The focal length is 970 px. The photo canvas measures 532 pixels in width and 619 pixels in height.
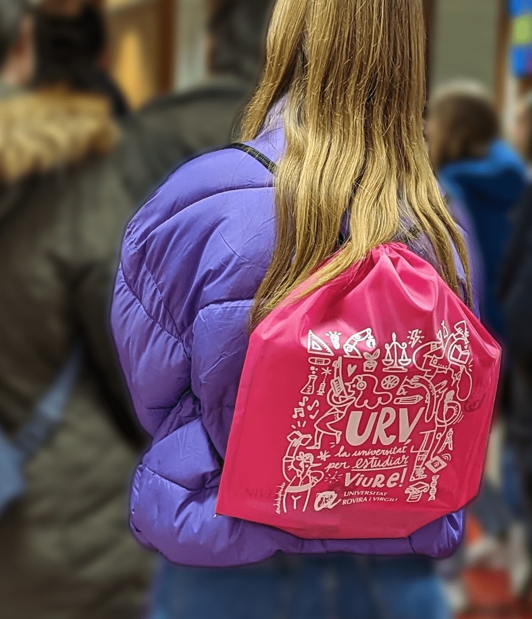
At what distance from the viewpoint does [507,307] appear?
7.42 feet

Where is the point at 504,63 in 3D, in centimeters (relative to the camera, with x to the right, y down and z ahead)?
(91, -94, 372)

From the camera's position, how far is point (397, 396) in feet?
2.15

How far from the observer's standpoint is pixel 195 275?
2.15 ft

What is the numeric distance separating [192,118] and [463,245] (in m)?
1.03

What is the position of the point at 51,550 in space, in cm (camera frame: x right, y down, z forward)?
(-34, 38, 154)

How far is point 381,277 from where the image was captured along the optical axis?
2.11ft

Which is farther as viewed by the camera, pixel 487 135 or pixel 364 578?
pixel 487 135

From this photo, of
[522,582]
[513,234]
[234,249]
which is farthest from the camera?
[522,582]

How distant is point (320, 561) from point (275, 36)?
28.8 inches

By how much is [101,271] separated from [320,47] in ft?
2.90

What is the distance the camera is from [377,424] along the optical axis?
66 centimetres

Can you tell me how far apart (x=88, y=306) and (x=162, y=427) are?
0.80m

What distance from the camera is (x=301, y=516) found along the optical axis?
66 centimetres

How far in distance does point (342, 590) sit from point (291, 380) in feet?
2.12

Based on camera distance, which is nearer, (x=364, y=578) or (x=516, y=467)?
(x=364, y=578)

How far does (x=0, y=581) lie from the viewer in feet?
5.04

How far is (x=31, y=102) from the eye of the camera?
1471 millimetres

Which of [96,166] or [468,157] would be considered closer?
[96,166]

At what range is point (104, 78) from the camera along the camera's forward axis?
2354 millimetres

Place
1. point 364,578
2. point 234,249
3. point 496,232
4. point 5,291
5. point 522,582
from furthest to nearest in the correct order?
point 522,582
point 496,232
point 5,291
point 364,578
point 234,249

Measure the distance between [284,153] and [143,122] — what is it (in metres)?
1.09

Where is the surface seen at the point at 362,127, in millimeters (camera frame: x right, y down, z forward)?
(66, -124, 663)
